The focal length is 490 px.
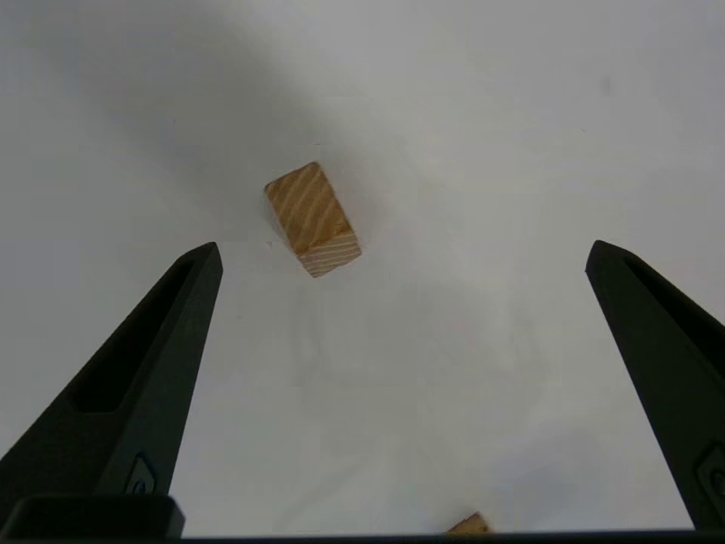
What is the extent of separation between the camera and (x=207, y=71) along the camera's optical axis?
0.184 meters

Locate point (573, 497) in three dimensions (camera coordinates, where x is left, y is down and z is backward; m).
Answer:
(-0.152, 0.163, -0.343)

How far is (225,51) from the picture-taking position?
0.599 feet

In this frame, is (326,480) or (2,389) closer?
(2,389)

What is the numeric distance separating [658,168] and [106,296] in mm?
272

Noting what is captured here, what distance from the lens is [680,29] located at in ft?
0.717

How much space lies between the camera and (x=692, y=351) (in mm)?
82

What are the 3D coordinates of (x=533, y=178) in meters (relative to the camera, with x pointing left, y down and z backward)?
(-0.082, -0.045, -0.233)

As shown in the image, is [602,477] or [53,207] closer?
[53,207]

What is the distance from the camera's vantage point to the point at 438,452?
11.53 inches

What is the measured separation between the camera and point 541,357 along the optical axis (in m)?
0.281

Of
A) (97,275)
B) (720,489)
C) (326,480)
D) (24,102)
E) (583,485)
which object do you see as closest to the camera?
(720,489)

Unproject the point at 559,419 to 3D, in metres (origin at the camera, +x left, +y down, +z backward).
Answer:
(-0.126, 0.094, -0.306)

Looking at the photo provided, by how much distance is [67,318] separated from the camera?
20.9cm

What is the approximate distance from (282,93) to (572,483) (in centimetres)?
31.8

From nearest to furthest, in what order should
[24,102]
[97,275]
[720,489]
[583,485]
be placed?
1. [720,489]
2. [24,102]
3. [97,275]
4. [583,485]

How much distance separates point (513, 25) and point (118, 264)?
19.3cm

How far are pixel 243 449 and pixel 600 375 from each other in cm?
21.8

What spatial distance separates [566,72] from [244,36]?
0.139 metres

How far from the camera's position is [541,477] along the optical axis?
0.325 m

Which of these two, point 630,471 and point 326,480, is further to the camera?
point 630,471

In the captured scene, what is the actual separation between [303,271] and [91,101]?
105mm

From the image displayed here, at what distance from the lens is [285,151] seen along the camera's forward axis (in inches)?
7.95
